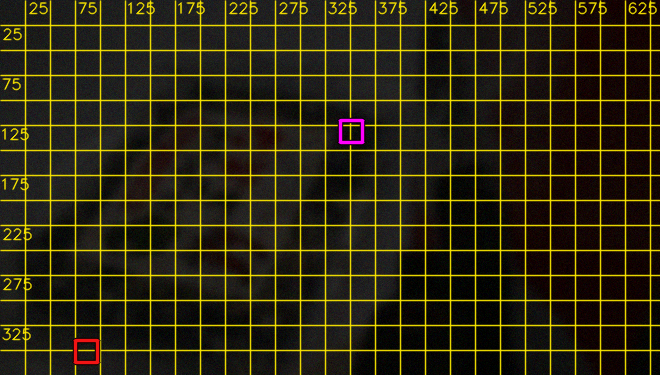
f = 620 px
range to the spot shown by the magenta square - 376 millimetres
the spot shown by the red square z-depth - 295 millimetres
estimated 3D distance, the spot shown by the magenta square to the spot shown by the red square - 180 millimetres
